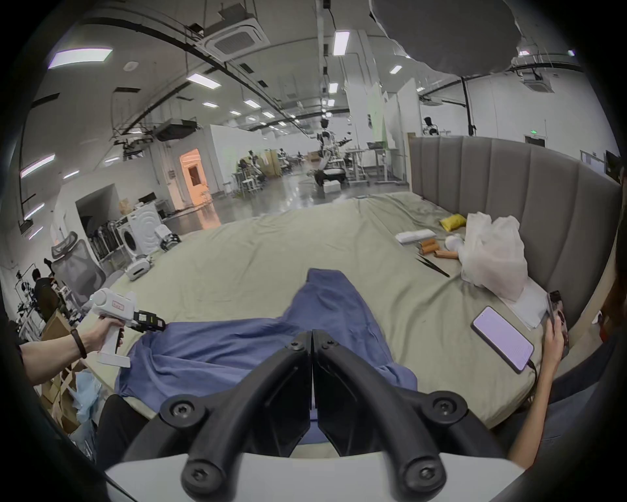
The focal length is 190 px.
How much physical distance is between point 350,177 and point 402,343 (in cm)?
448.1

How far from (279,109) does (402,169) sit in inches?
227.56

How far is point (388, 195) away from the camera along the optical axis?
3.436ft

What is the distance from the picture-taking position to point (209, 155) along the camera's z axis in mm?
5811

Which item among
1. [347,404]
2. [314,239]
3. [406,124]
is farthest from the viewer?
[406,124]

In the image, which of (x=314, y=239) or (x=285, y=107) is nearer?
(x=314, y=239)

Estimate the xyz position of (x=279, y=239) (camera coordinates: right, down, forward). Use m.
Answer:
(-0.149, -0.052, 0.784)

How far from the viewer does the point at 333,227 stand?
0.79 metres

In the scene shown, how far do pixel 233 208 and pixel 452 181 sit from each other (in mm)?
4565

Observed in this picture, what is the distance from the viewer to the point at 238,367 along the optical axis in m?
0.30

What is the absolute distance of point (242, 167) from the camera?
5.83m

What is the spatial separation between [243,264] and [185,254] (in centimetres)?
51.1

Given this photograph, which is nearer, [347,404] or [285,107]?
[347,404]

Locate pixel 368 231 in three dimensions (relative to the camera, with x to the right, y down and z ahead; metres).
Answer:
(0.213, -0.077, 0.696)

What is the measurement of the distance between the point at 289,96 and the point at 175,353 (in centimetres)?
858.9

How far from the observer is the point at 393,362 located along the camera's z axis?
0.26 m

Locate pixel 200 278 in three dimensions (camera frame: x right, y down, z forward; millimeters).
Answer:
(-430, 102, 614)

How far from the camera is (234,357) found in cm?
32.6

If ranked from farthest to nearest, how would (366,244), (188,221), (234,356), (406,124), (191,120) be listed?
(191,120)
(188,221)
(406,124)
(366,244)
(234,356)

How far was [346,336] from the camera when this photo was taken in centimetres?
32.9

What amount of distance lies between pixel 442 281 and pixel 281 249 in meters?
0.55

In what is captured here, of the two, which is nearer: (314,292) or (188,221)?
(314,292)

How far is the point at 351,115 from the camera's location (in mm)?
4736
